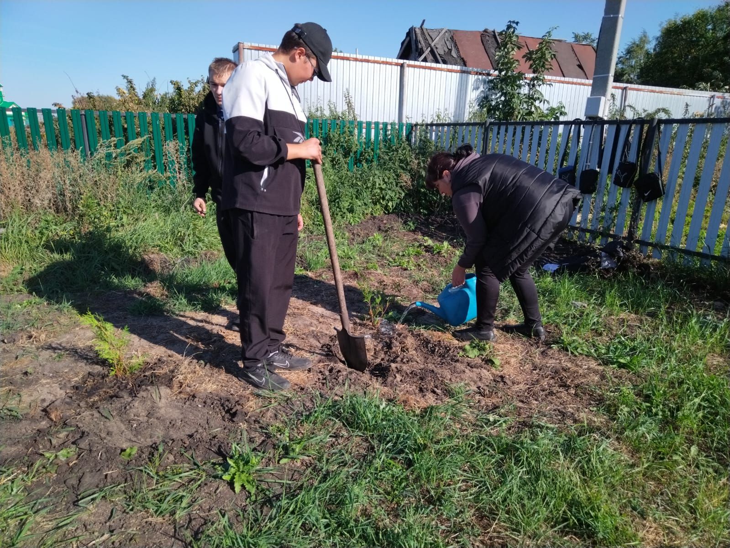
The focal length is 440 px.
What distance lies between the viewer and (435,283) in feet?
14.6

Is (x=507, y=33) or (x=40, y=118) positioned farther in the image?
(x=507, y=33)

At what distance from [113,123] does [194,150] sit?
4572 millimetres

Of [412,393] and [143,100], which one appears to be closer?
[412,393]

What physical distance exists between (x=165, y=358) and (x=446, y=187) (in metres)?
2.20

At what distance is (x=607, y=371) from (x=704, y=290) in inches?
81.7

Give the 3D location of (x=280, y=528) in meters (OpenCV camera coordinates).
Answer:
(-0.31, 0.94, 1.64)

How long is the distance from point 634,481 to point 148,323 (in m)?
3.26

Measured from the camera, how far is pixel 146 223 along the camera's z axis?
5121mm

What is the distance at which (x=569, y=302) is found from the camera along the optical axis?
3773 millimetres

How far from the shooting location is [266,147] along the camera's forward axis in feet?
7.07

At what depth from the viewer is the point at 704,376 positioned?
2.54 m

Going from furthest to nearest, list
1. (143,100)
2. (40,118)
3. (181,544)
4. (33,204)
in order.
(143,100) → (40,118) → (33,204) → (181,544)

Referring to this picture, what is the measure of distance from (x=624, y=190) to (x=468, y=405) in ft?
12.8

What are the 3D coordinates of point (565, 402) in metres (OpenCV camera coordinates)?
(1.14, 0.73, 2.51)

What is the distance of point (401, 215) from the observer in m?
7.34

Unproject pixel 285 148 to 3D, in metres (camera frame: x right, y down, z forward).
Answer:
(-0.40, -0.63, 2.23)

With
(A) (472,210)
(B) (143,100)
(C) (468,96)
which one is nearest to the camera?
(A) (472,210)

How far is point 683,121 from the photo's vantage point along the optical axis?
14.7 ft

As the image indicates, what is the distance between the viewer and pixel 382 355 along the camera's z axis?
298cm

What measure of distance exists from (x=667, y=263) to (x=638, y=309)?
1.18 m

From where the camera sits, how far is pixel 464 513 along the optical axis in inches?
68.6

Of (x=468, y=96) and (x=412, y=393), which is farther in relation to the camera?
(x=468, y=96)
